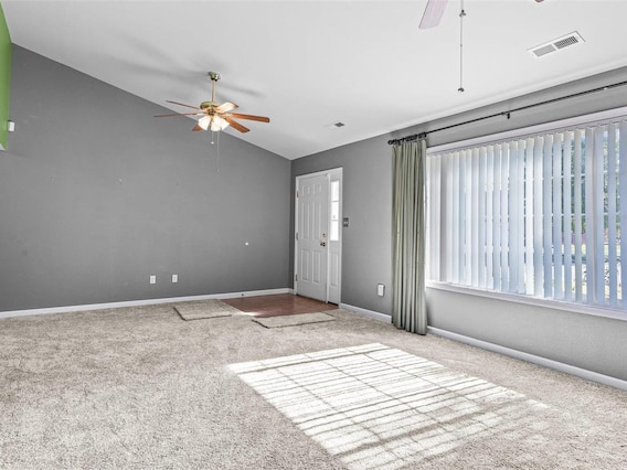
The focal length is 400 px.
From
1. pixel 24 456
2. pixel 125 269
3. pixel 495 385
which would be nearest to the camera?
pixel 24 456

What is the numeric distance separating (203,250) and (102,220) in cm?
160

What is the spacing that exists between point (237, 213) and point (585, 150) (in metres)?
5.41

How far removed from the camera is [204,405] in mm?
2748

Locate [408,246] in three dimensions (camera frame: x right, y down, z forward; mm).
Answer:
(1184, 143, 4897)

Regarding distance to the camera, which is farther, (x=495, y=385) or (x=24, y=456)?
(x=495, y=385)

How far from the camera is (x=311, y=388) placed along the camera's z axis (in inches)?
121

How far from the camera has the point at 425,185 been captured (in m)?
4.78

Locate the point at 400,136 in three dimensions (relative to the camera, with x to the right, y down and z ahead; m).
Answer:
(1.16, -1.32, 5.28)

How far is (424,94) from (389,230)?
6.13ft

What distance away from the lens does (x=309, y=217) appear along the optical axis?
7257 millimetres

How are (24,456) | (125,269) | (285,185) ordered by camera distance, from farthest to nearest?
(285,185), (125,269), (24,456)

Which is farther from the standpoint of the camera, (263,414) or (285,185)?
(285,185)

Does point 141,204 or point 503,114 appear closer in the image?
point 503,114

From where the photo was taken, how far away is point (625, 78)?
3087 millimetres

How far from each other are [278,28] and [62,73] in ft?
12.5

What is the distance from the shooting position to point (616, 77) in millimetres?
3135

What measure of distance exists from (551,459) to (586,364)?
5.23 feet

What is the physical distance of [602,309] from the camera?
10.4 feet

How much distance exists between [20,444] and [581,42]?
4476 mm

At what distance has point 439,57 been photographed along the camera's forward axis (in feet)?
11.6

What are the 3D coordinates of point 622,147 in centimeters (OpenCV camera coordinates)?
(245, -70, 308)

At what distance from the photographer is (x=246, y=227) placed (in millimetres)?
7362
